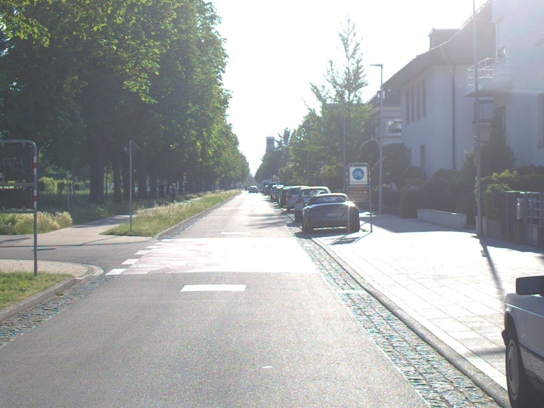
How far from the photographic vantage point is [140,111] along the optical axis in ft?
241

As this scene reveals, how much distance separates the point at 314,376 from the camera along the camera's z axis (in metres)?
10.1

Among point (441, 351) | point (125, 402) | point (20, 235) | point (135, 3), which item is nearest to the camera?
point (125, 402)

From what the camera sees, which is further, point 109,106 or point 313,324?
point 109,106

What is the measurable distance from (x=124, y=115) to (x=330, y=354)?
2380 inches

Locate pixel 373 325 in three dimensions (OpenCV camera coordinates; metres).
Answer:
(1.15, 1.37, 14.19)

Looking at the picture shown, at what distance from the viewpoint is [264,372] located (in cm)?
1034

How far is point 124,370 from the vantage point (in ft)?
34.3

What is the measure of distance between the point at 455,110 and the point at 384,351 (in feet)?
173

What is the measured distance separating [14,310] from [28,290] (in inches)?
91.3

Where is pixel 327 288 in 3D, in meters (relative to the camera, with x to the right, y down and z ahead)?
(0.85, 1.29, 19.10)

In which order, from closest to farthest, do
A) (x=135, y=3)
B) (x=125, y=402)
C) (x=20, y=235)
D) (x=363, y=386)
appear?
(x=125, y=402) → (x=363, y=386) → (x=135, y=3) → (x=20, y=235)

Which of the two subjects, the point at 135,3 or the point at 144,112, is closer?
the point at 135,3

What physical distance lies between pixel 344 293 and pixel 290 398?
30.8 ft

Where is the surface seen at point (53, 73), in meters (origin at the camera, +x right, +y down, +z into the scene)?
(-8.68, -5.16, 49.36)

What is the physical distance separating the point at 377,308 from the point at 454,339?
3.80 metres

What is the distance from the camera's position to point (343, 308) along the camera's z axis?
16173 mm

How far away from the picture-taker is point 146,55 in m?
48.6

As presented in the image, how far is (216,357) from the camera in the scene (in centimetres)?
1124

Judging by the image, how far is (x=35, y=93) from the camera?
4989 centimetres

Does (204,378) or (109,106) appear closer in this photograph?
(204,378)

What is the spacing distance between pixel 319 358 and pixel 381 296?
269 inches

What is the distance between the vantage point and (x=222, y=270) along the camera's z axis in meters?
22.5
